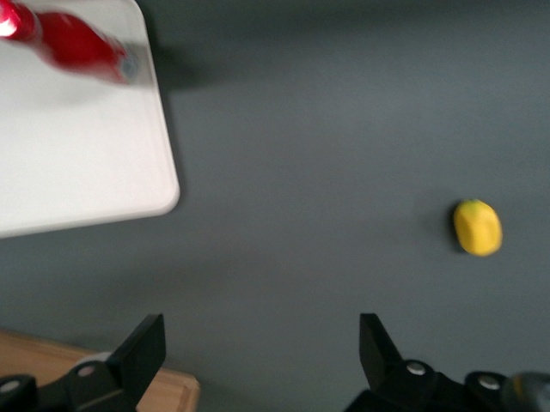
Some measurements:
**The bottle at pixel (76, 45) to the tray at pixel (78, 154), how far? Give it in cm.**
17.7

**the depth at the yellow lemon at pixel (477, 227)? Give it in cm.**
43.6

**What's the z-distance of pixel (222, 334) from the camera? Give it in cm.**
49.4

